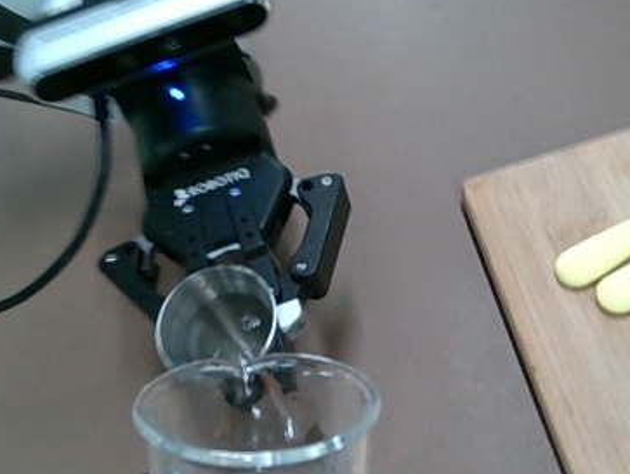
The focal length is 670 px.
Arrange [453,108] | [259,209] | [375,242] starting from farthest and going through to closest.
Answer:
[453,108]
[375,242]
[259,209]

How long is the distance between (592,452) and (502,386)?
0.194ft

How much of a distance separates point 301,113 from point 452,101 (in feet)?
0.360

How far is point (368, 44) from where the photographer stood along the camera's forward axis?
20.50 inches

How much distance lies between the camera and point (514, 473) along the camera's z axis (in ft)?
1.114

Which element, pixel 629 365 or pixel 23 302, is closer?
pixel 629 365

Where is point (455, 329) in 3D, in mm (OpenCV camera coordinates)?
(81, 53, 387)

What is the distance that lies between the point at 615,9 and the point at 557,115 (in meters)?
0.101

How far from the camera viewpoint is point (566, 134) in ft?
1.425

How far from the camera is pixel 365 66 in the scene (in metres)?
0.510

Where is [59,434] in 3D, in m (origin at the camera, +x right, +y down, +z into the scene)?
(-0.161, 0.125, 0.416)

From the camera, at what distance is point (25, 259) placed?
1.632 feet

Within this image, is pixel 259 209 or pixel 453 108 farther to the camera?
pixel 453 108

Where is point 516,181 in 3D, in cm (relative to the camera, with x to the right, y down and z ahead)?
(12.1, -3.3, 40.6)

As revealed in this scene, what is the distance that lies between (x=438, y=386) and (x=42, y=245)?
31.0 centimetres

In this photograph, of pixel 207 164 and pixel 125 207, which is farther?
pixel 125 207

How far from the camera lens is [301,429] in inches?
5.97

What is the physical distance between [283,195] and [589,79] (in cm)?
24.9

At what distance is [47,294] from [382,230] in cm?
24.2

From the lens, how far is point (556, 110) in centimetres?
44.6

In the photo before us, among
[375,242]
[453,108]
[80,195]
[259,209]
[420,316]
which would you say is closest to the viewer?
[259,209]

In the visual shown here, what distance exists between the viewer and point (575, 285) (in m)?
0.359

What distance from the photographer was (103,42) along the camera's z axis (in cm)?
30.2
